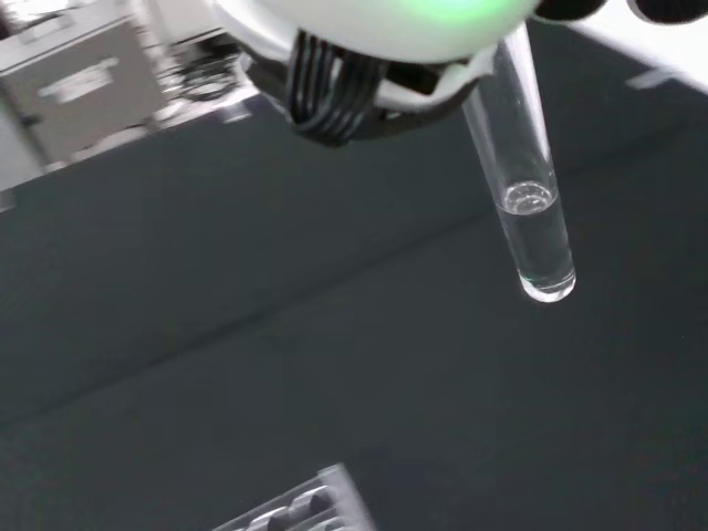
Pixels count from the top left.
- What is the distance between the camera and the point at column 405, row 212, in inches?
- 23.7 in
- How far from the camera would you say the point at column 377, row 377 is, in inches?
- 18.8 in
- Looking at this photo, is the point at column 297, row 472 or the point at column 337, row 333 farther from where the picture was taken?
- the point at column 337, row 333
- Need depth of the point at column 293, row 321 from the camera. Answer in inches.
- 20.8 in
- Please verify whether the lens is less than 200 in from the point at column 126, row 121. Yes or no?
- yes
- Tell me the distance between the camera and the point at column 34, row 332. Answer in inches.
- 22.2 in
